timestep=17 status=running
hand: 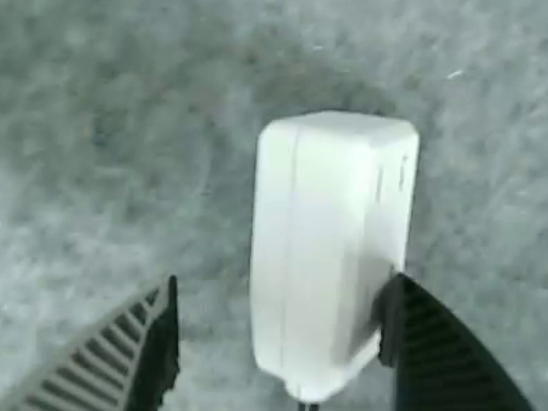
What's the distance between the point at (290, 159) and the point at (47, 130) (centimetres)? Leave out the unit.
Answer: 5.6
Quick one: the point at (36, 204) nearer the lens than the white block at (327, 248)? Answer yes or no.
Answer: No
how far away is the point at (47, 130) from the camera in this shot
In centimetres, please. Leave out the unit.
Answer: 13.2
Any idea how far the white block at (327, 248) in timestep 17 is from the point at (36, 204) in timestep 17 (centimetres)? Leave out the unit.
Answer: 6.9
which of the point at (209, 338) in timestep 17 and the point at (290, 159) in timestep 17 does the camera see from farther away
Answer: point at (209, 338) in timestep 17
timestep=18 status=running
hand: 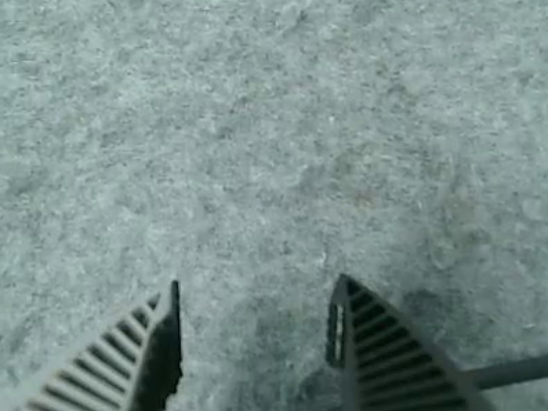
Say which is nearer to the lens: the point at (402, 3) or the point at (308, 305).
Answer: point at (308, 305)
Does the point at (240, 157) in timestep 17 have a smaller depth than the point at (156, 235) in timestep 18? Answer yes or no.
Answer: Yes
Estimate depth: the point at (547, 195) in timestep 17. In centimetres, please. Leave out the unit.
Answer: 13.8
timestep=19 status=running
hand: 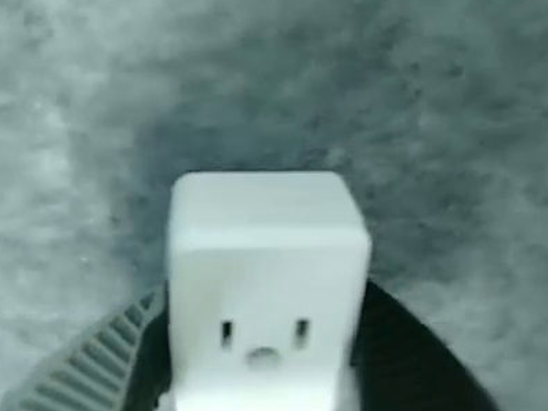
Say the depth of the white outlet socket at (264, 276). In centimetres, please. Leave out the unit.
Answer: 9.5
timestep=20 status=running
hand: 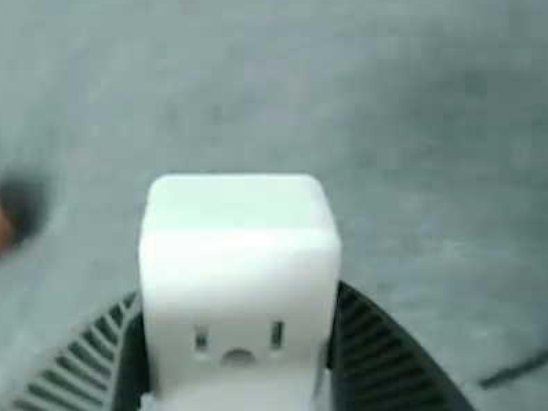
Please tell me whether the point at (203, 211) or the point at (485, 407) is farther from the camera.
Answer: point at (485, 407)
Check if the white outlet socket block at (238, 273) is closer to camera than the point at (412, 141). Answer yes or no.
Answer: Yes
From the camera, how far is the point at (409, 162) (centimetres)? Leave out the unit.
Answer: 29.1
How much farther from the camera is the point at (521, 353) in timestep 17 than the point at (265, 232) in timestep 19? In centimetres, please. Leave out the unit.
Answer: 5.9
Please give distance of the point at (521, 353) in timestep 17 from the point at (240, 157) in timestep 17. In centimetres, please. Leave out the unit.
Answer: 8.1
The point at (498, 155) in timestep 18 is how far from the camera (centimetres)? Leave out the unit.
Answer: 21.2
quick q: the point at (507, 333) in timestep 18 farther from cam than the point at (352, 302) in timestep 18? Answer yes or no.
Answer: Yes
